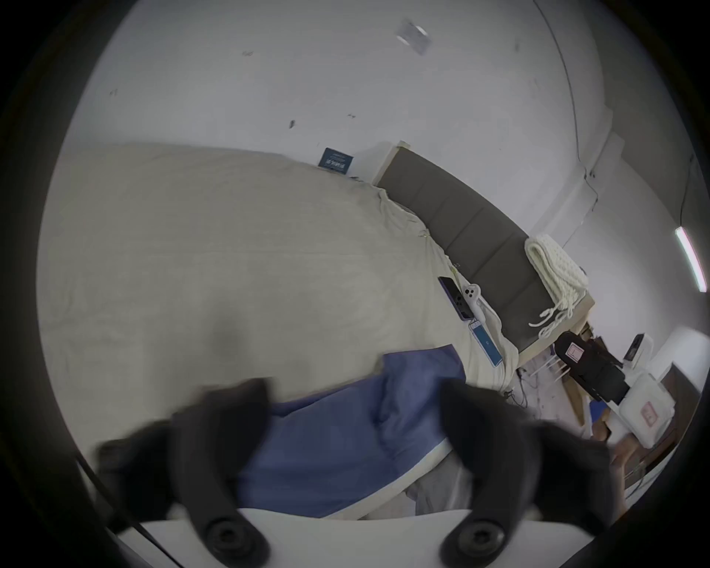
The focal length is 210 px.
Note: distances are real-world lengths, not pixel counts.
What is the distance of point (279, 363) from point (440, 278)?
554mm

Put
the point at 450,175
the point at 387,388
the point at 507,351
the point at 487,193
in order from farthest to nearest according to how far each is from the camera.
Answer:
1. the point at 487,193
2. the point at 450,175
3. the point at 507,351
4. the point at 387,388

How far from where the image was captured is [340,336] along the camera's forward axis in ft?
1.067

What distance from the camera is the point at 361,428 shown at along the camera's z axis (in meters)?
0.218

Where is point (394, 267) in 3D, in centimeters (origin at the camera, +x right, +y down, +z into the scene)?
(10.1, -4.5, 54.8)

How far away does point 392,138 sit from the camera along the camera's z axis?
3.395 ft

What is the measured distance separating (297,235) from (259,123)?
750mm

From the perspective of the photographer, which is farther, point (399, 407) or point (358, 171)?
point (358, 171)

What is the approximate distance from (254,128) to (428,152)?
1.078 meters

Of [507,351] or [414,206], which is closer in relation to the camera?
[507,351]

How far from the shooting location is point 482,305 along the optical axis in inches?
24.44

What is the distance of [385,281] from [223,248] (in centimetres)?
34.8

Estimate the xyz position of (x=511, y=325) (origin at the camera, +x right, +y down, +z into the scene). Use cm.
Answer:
(51.3, 13.5, 56.3)

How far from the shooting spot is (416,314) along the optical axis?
464 mm

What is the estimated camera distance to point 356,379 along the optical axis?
286 mm

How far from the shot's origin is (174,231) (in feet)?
0.901

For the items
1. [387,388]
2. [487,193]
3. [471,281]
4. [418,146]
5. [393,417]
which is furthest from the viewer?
[487,193]

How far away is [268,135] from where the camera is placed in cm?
77.1

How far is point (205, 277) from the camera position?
261 millimetres

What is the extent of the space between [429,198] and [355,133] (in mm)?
546

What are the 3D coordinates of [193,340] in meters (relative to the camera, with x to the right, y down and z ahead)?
(-0.198, 0.067, 0.199)

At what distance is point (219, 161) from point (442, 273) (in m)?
0.857

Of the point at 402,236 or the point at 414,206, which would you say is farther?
the point at 414,206
